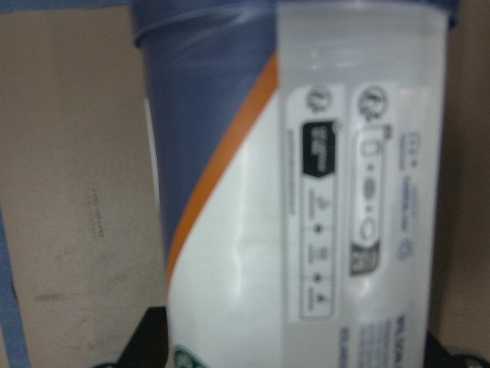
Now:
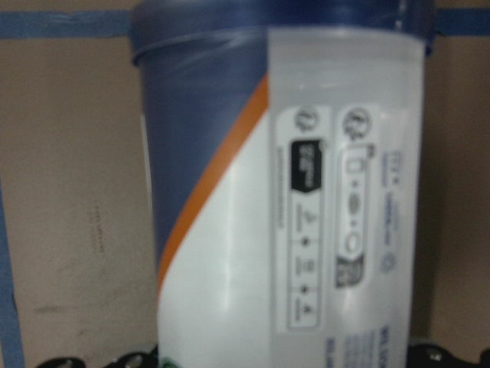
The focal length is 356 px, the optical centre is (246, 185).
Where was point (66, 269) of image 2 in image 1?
[65, 255]
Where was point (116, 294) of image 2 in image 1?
[118, 279]
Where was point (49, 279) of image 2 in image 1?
[48, 266]
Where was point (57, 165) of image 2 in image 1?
[51, 147]
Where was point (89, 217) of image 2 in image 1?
[87, 200]
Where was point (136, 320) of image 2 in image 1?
[139, 306]
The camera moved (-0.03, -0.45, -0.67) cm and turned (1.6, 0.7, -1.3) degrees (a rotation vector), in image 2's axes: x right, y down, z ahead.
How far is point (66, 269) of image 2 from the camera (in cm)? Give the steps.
Match in image 1: (65, 255)
Lens distortion: small
Without the rotation = (65, 255) rotated by (-1.6, -0.7, 1.3) degrees = (57, 262)
Parallax in x = 57 − 66 = -9 px, too small to triangulate
Estimated depth ≈ 15.3 cm
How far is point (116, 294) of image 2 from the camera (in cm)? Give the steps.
Match in image 1: (118, 279)
Lens distortion: small
Without the rotation = (118, 279) rotated by (-1.6, -0.7, 1.3) degrees = (110, 287)
Parallax in y = 287 − 294 = -7 px, too small to triangulate
Estimated depth ≈ 15.5 cm
